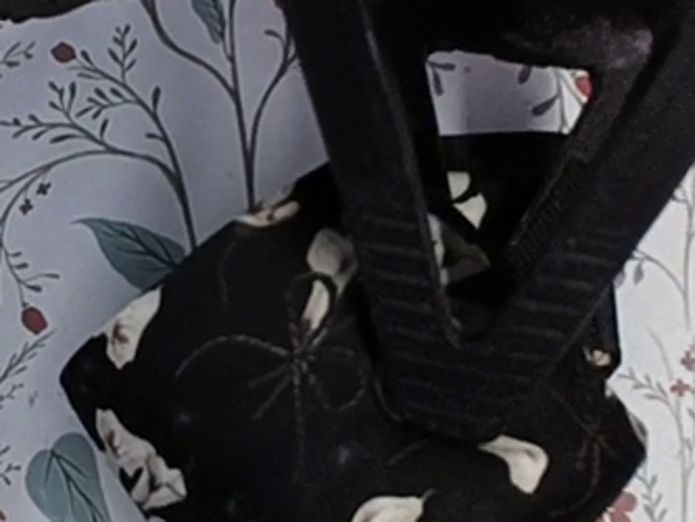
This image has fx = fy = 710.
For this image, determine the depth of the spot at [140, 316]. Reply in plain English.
104 mm or so.
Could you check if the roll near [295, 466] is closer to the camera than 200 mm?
Yes.
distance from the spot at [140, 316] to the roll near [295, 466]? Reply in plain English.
The distance is about 33 mm.
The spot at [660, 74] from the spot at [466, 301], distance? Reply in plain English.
About 42 mm apart.
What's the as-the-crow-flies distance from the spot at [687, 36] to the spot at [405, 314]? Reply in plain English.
Close to 48 mm.
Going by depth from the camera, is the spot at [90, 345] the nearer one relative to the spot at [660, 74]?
No.
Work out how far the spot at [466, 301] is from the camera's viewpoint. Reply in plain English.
100 mm or so.
